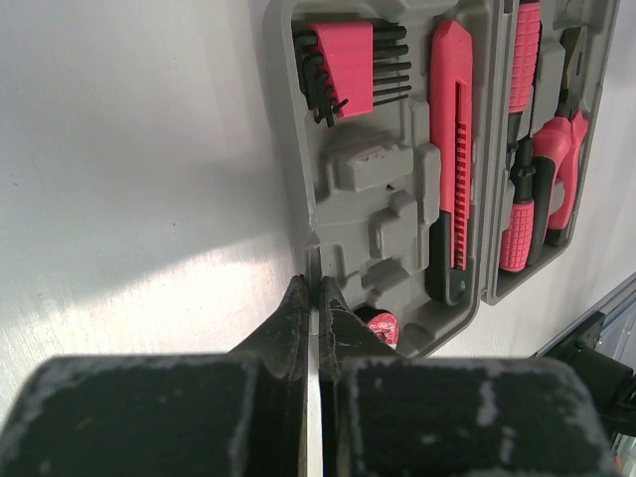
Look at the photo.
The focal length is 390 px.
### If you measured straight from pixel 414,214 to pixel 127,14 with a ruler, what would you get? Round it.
6 inches

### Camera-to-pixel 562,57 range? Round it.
9 inches

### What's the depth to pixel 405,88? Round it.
7 inches

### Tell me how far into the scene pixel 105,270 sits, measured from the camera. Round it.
5 inches

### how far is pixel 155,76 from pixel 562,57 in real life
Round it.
9 inches

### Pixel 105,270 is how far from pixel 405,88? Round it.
6 inches

